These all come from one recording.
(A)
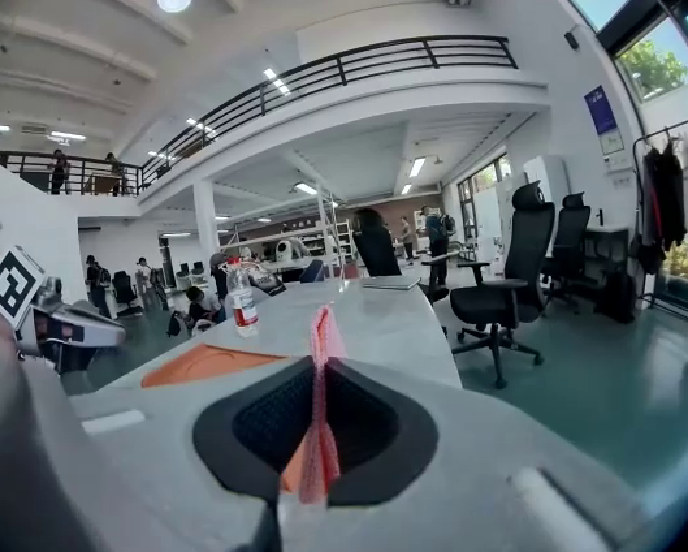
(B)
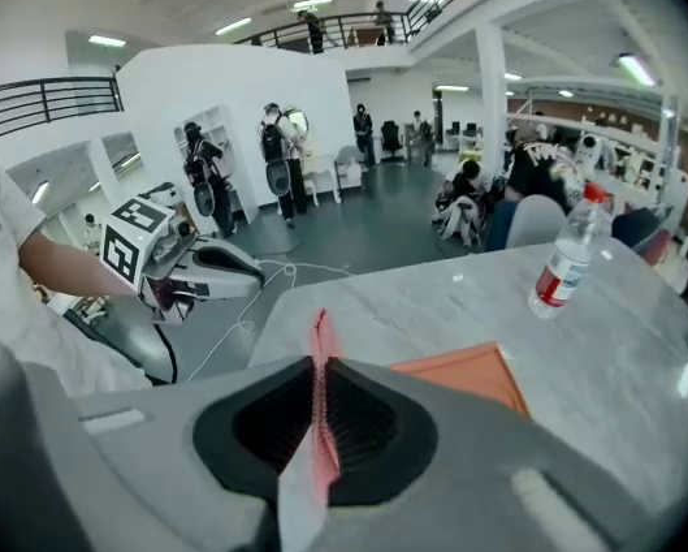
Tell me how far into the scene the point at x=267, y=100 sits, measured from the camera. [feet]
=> 7.1 feet
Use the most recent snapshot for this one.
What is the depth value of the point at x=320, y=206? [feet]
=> 9.6 feet
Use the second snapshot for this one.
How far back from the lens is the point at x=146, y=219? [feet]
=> 0.5 feet
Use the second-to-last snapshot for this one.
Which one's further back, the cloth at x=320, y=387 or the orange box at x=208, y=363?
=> The orange box
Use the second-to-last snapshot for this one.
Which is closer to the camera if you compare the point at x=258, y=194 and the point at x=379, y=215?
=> The point at x=379, y=215
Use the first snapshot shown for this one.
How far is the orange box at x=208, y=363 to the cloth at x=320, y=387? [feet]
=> 0.9 feet
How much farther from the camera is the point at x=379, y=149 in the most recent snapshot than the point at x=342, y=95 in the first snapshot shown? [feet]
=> 7.8 feet
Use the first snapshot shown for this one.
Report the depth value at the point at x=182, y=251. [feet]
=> 13.8 feet
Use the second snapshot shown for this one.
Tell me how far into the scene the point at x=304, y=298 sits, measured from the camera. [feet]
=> 1.3 feet
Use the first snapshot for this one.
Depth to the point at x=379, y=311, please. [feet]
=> 1.9 feet
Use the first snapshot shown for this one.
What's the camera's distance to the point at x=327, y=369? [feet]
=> 0.3 feet
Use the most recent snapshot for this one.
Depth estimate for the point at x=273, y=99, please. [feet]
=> 7.2 feet
